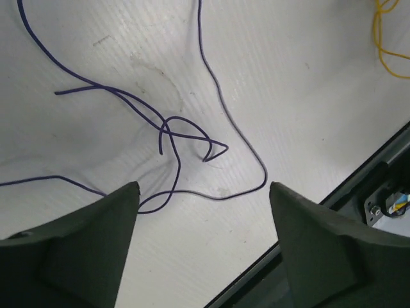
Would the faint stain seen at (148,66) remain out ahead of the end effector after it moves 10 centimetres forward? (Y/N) N
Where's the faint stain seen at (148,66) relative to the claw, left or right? left
